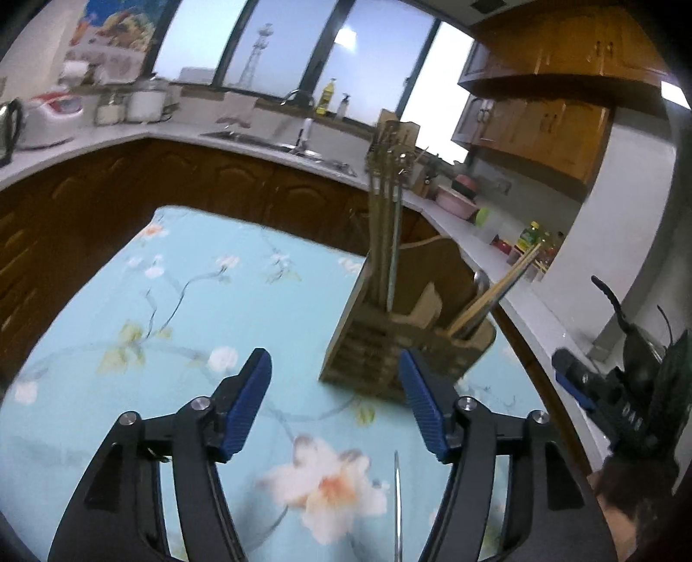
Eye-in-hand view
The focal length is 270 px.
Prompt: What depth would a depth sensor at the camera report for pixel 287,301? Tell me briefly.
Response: I'd estimate 1.2 feet.

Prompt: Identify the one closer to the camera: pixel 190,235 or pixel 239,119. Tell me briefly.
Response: Should be pixel 190,235.

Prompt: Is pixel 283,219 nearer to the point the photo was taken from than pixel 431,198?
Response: yes

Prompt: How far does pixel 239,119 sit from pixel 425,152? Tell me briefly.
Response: Estimated: 3.9 feet.

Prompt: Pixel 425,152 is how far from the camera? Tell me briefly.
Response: About 4.8 feet.

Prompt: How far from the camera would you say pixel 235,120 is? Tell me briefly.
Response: The depth is 4.5 feet.

